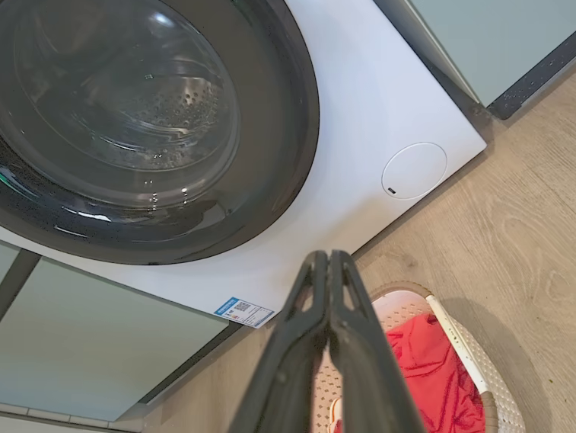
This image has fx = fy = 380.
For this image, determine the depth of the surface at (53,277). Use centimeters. 67.6 centimeters
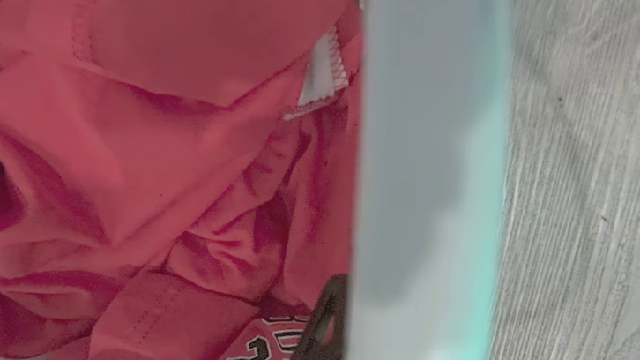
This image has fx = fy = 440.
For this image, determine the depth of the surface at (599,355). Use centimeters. 21.1 centimeters
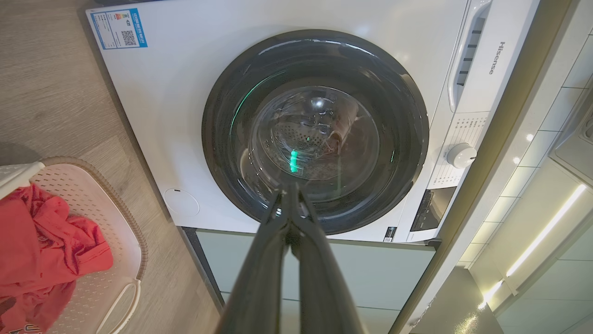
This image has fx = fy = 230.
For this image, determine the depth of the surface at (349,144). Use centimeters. 51.3 centimeters
